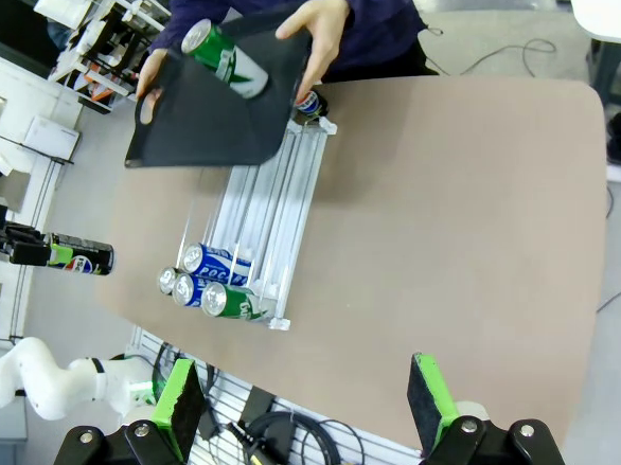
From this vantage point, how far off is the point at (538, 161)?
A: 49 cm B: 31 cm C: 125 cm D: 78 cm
A
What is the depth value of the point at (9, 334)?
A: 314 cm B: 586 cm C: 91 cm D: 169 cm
A
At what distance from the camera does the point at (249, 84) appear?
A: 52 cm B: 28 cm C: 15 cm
A
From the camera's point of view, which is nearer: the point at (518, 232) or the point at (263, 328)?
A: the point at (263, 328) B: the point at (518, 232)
B
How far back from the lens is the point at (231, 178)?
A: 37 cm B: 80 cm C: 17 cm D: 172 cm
B
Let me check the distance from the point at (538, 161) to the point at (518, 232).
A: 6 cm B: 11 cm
B
